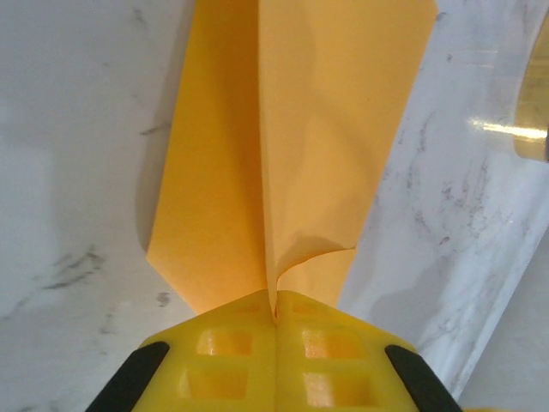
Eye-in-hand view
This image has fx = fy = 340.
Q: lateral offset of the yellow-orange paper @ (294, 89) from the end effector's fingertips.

Lining my fingers up with the yellow-orange paper takes a sideways move of 0.5cm to the right.

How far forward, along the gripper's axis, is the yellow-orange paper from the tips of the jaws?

Counting only the direction the gripper points, the yellow-orange paper is ahead of the jaw tips by 3.3cm.

